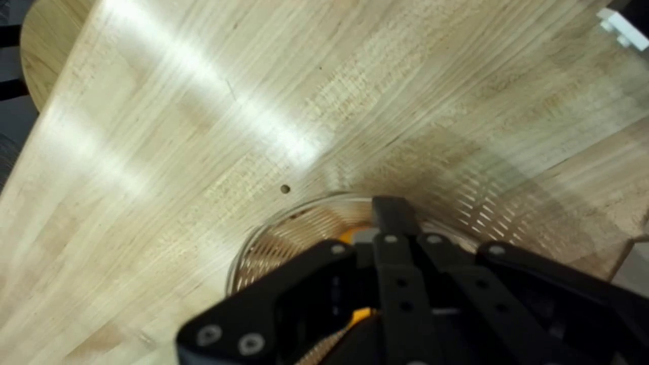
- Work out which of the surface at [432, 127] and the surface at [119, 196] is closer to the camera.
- the surface at [432, 127]
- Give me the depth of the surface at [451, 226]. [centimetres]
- 21 centimeters
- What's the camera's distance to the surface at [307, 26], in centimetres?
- 19 centimeters
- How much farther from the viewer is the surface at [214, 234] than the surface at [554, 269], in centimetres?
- 17 centimeters
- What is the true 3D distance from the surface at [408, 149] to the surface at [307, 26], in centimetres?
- 8 centimeters
